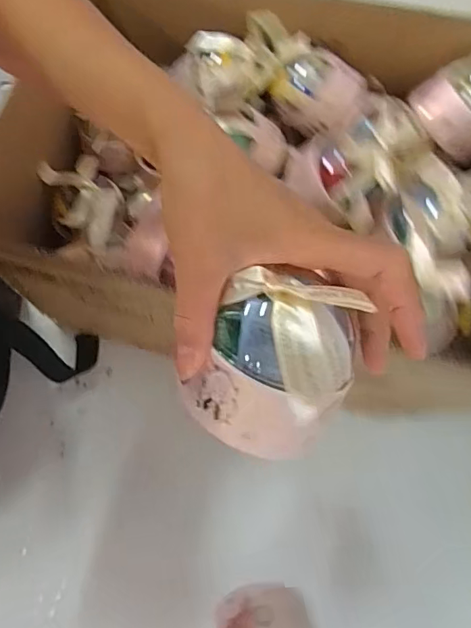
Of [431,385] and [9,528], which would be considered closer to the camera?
[431,385]

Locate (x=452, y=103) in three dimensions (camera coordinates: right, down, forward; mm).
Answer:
(206, -206, 463)

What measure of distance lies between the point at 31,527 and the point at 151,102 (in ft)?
1.83

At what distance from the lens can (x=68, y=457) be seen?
0.63 m

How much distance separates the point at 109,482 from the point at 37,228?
1.072ft

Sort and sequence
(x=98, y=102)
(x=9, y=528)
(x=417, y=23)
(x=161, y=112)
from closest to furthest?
(x=161, y=112) < (x=98, y=102) < (x=417, y=23) < (x=9, y=528)

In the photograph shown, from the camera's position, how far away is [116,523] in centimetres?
62.0

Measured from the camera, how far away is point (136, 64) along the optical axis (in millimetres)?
230

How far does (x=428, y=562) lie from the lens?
2.030 ft

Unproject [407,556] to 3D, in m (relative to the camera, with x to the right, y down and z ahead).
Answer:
(0.177, 0.247, 0.619)

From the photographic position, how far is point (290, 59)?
1.555 ft

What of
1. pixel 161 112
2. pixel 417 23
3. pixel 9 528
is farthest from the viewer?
pixel 9 528

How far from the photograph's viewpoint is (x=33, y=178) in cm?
47.6

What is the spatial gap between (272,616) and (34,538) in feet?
1.00

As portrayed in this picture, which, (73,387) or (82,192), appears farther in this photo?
(73,387)

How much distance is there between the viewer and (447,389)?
0.48 metres

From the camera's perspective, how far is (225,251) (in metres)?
0.22

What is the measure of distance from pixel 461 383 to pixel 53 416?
0.47 metres

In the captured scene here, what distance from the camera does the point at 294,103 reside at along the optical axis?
0.48m

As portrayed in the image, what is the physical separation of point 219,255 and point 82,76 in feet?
0.43

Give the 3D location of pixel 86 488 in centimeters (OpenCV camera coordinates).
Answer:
(-18.6, 20.4, 62.5)

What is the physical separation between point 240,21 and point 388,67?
168mm

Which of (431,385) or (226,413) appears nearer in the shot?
(226,413)
